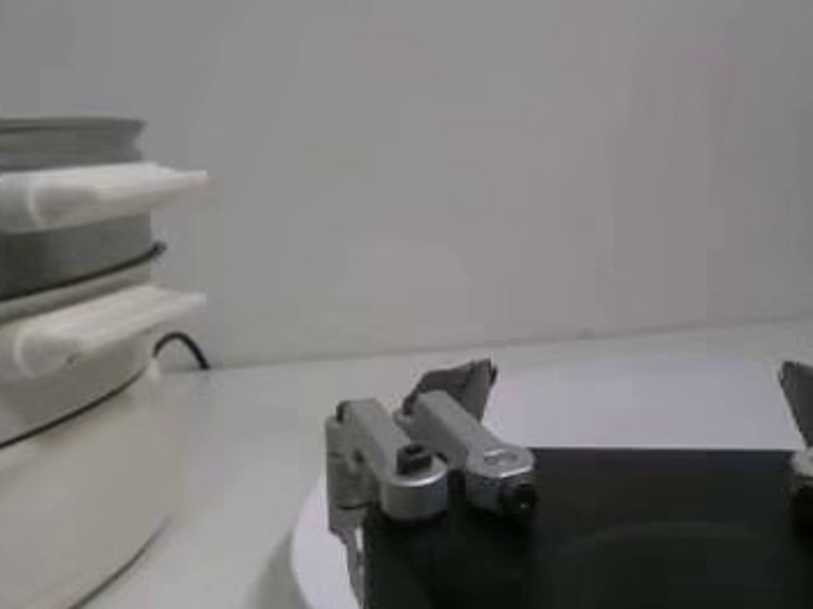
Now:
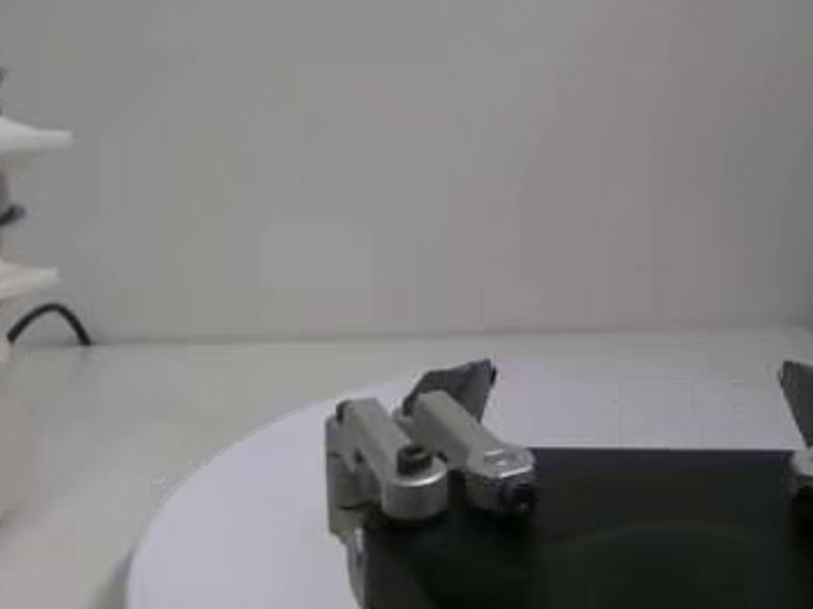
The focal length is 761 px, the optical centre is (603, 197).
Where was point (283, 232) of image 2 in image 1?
[374, 254]
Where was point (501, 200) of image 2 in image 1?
[575, 209]
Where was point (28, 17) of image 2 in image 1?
[136, 72]
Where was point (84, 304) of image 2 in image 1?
[205, 330]
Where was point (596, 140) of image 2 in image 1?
[662, 145]
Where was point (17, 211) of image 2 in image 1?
[160, 247]
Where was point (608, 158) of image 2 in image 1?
[674, 162]
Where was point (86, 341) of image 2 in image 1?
[205, 365]
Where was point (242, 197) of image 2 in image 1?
[334, 224]
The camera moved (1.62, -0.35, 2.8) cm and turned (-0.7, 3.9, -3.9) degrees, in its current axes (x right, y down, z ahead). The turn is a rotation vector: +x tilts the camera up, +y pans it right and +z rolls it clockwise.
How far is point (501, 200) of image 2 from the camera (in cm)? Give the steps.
Match in image 1: (575, 209)
Lens distortion: small
With the camera's turn undone = (575, 209) rotated by (0.7, -3.9, 3.9) degrees = (523, 196)
Disparity in x = 523 - 501 = 22 px
Pixels from centre = 523 - 603 = -80 px
Depth = (focal length · move right - pixels from centre · move ahead) / disparity = (761 · 1.62 - (-80) · 2.8) / 22 = (1232.82 - (-224)) / 22 = 1456.82 / 22 = 66.2 cm
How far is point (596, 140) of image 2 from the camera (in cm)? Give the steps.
Match in image 1: (662, 145)
Lens distortion: small
With the camera's turn undone = (662, 145) rotated by (0.7, -3.9, 3.9) degrees = (614, 138)
Disparity in x = 614 - 596 = 18 px
Pixels from centre = 614 - 603 = 11 px
Depth = (focal length · move right - pixels from centre · move ahead) / disparity = (761 · 1.62 - 11 · 2.8) / 18 = (1232.82 - 30.8) / 18 = 1202.02 / 18 = 66.8 cm
